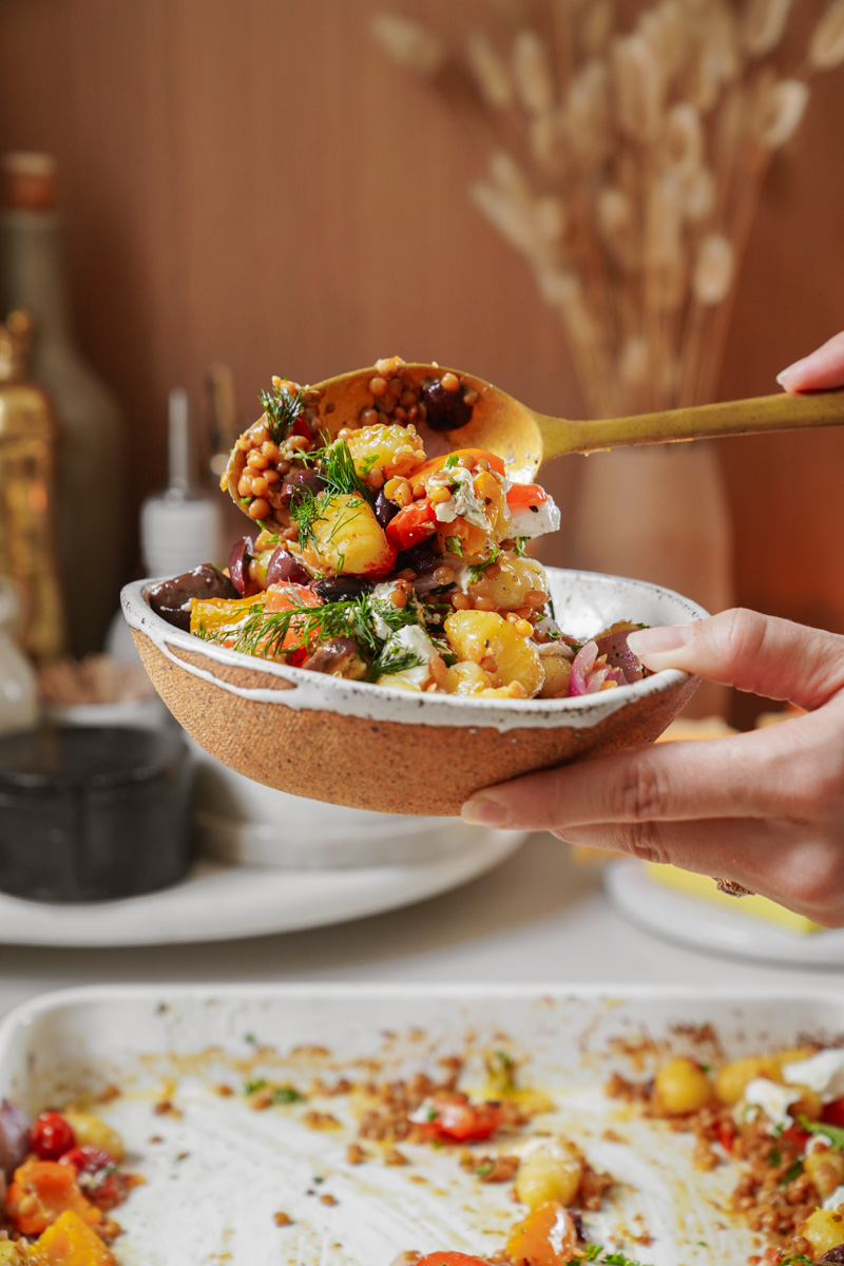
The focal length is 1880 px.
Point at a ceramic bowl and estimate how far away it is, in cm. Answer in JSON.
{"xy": [406, 724], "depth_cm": 46.4}
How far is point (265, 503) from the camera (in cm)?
54.7
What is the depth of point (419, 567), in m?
0.521
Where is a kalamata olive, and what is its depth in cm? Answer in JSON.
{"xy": [188, 590], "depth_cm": 53.8}
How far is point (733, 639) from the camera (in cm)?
50.6
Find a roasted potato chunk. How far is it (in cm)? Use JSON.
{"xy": [496, 648], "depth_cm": 49.6}
